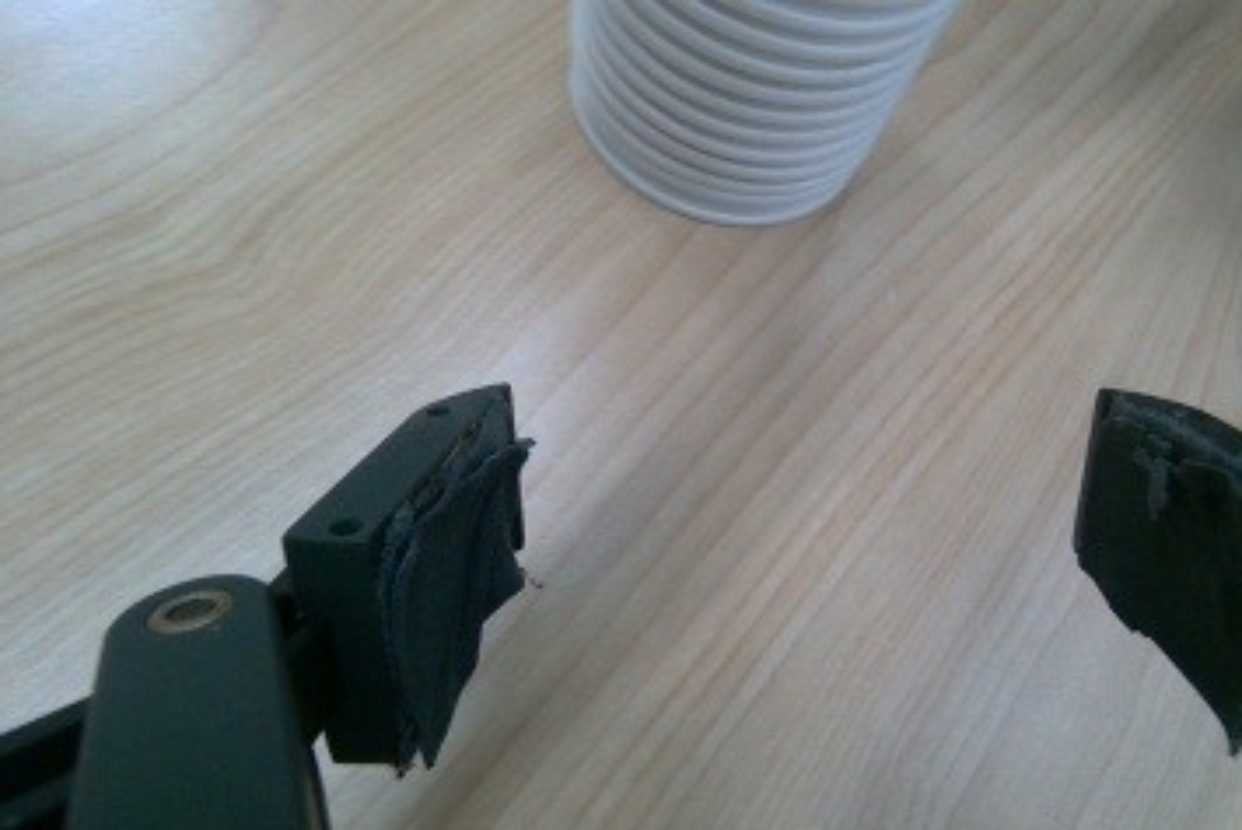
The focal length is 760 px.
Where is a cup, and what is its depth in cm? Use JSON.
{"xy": [736, 96], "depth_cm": 13.4}
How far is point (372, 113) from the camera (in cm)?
15.9
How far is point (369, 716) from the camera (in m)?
0.069
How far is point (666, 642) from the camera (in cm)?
13.5
